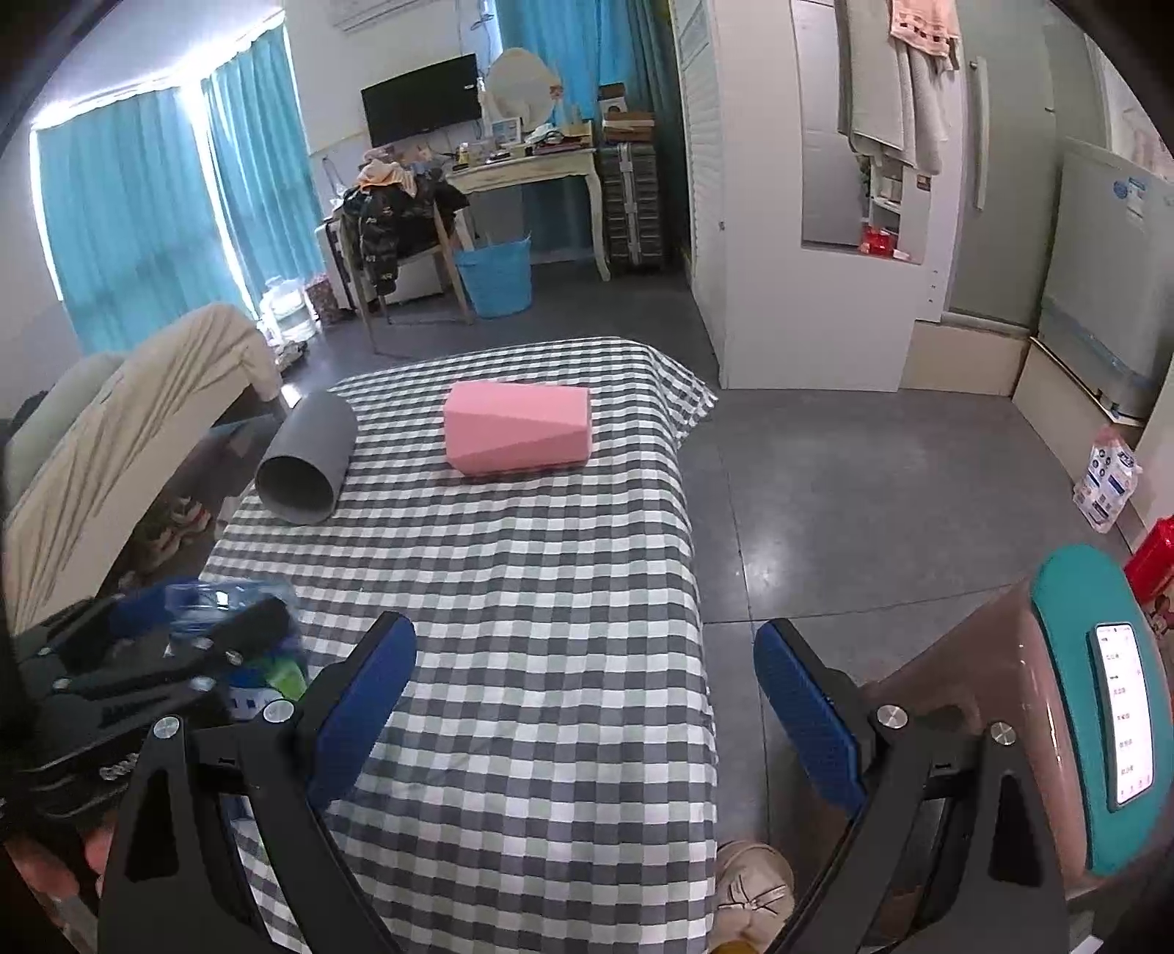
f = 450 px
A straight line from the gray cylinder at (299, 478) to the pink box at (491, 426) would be 19.5 cm long.
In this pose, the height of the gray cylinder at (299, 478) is 6.7 cm.
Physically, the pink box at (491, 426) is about 9.9 cm in length.
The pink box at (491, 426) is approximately 6.0 cm in width.
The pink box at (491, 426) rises 6.0 cm from the table.
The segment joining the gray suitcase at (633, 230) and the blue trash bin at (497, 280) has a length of 74.1 cm.
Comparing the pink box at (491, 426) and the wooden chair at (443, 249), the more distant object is the wooden chair.
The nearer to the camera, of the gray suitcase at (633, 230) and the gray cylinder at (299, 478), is the gray cylinder.
